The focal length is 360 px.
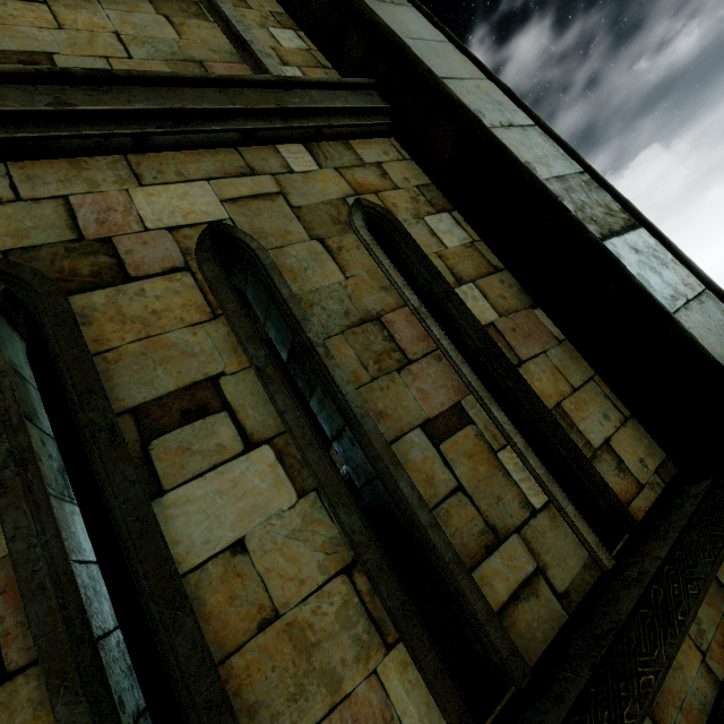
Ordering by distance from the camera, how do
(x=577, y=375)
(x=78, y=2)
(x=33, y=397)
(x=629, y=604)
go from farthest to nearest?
(x=78, y=2) → (x=577, y=375) → (x=33, y=397) → (x=629, y=604)

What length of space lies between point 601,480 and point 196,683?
2.01 m

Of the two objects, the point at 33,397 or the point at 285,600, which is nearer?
the point at 285,600

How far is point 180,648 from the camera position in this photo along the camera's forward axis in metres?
1.13

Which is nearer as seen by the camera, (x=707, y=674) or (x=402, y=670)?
(x=402, y=670)

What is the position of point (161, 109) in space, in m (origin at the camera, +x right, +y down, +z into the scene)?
(-1.17, -1.48, 2.12)

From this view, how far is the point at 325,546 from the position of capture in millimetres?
1419

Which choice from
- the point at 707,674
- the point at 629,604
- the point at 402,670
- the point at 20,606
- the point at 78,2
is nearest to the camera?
the point at 20,606

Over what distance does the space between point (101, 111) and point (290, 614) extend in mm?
2636

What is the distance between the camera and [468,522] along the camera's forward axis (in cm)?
165

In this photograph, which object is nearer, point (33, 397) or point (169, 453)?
point (169, 453)

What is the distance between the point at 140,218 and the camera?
189 centimetres

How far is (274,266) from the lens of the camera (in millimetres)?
1968

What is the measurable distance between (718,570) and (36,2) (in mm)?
5511

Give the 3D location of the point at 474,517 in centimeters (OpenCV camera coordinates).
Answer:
(52, 72, 166)

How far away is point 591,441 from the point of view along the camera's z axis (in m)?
2.10

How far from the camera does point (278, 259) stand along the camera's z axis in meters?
2.05

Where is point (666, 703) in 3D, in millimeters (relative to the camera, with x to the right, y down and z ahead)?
(1287, 1440, 1528)

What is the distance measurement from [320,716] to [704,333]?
8.47ft

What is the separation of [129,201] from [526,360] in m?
2.44

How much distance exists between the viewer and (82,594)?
1.16 m

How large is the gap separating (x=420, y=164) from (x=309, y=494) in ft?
8.83

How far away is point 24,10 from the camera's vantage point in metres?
2.41
